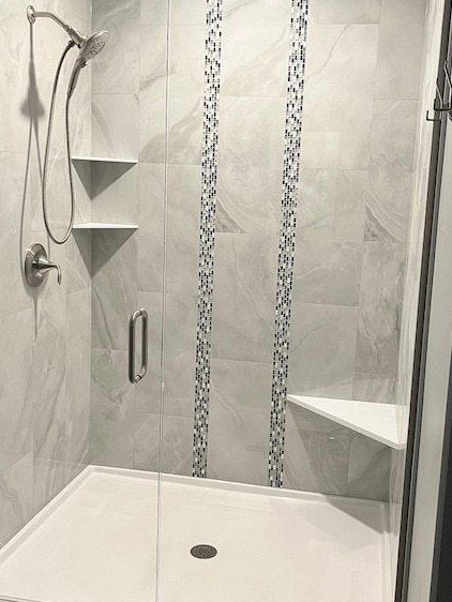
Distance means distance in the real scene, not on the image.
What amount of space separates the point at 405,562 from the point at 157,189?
141 centimetres

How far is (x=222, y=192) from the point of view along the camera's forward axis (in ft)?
8.85

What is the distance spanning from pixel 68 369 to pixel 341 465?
1.27 metres

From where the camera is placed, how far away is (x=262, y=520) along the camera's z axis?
2.84 meters

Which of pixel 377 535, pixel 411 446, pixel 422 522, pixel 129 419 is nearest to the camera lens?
pixel 422 522

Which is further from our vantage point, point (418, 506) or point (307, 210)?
point (307, 210)

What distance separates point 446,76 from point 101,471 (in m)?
1.67

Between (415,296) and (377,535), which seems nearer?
(415,296)

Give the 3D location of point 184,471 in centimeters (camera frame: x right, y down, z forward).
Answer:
(-17, 71, 283)

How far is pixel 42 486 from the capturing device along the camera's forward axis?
96.3 inches

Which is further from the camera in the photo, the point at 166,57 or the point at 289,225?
the point at 289,225

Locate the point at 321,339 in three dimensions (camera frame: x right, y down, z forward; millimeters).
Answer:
(386, 153, 2722)

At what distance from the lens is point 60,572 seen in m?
2.43

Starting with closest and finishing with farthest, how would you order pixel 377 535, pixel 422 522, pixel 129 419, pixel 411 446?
pixel 422 522 → pixel 411 446 → pixel 129 419 → pixel 377 535

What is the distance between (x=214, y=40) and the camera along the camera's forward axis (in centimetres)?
256

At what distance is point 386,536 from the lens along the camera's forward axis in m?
2.78

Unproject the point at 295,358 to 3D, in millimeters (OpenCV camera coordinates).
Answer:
(283, 234, 2773)

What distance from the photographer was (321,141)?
8.50 ft

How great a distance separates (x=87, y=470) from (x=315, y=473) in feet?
3.42

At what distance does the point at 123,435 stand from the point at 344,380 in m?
0.92

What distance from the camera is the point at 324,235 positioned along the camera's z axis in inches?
104

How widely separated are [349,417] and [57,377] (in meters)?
1.16

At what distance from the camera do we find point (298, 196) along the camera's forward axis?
2656 millimetres
